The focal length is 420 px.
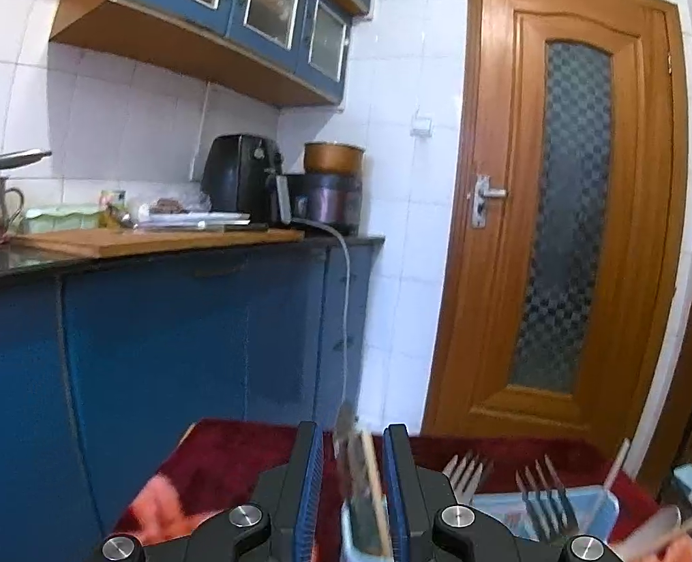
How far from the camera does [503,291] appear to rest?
4.536 ft

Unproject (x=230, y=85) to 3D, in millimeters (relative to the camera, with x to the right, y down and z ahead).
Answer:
(-421, -723, 1385)

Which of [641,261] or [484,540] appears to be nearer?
[484,540]

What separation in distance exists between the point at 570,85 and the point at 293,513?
1.59m

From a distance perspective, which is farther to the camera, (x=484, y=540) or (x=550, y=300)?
(x=550, y=300)

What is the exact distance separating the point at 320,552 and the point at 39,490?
1.673 feet

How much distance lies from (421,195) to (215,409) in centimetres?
107.0

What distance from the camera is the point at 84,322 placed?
558mm

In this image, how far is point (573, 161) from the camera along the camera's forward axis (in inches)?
49.60

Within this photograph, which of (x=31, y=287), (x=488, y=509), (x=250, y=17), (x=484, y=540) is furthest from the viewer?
(x=250, y=17)

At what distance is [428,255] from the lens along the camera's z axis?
156.1 centimetres

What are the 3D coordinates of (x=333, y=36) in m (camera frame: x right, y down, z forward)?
(-0.052, -0.960, 1.446)

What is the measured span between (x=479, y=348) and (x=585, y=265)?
0.48m

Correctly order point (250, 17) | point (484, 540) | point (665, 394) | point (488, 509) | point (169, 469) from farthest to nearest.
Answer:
point (665, 394) > point (250, 17) > point (169, 469) > point (488, 509) > point (484, 540)

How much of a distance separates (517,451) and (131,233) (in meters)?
0.76

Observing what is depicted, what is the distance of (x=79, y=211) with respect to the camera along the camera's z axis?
0.90 metres

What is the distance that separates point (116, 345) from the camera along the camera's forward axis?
0.62 meters

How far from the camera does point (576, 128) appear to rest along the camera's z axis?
1.24 metres

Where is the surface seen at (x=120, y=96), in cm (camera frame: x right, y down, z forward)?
(-65.7, -55.8, 102.5)

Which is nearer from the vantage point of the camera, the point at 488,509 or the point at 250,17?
the point at 488,509

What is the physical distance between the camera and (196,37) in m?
0.92

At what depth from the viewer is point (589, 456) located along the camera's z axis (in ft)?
1.54

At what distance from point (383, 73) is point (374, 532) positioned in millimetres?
1660
